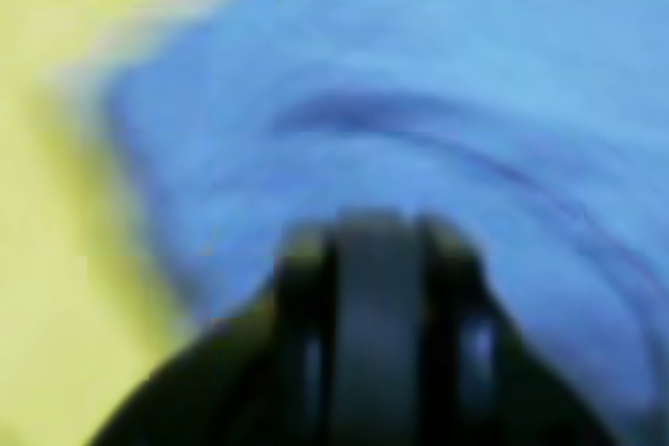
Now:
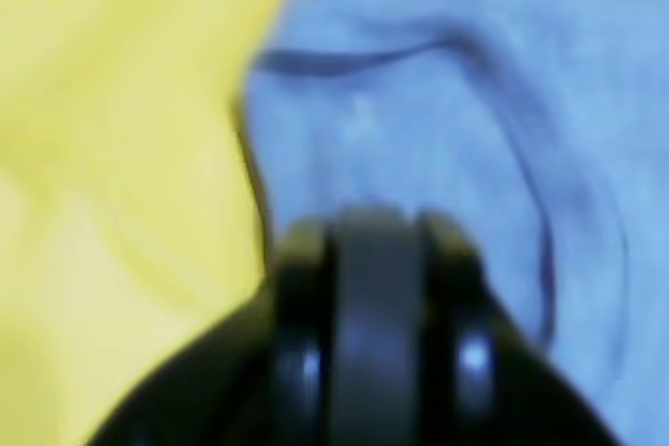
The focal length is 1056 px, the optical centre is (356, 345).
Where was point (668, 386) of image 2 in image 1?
[520, 198]
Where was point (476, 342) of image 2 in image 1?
on the gripper
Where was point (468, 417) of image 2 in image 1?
on the gripper
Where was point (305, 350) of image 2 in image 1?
on the gripper
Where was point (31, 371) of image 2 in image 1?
out of view
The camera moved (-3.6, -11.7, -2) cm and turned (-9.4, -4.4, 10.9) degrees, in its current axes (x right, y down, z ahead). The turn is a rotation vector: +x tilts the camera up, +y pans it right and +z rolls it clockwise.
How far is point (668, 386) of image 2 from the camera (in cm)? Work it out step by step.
In image 1: (520, 198)
Lens distortion: small
Without the rotation = (520, 198) rotated by (9.4, 4.4, -10.9) degrees = (563, -25)
Shift in y = -25 - 386 = -411 px
Pixels from centre = -25 - 345 = -370 px
Depth = (focal length * move down - pixels from centre * move ahead) / shift = (1056 * (-11.7) - (-370) * (-2)) / (-411) = (-12355.2 - 740) / (-411) = -13095.2 / (-411) = 31.9 cm
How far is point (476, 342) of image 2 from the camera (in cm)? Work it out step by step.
In image 1: it moves with the camera, so can't triangulate
Depth by eye ≈ 9.8 cm
